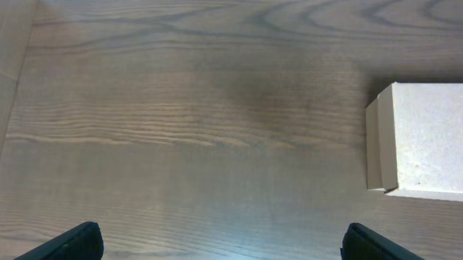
Q: Tool tip moves 15cm along its heading. Still short of the box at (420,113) afterwards? (Y/N)
A: Y
Q: If I wanted my jaws lined up with the box, how far would I slide sideways?
A: right by 24.7cm
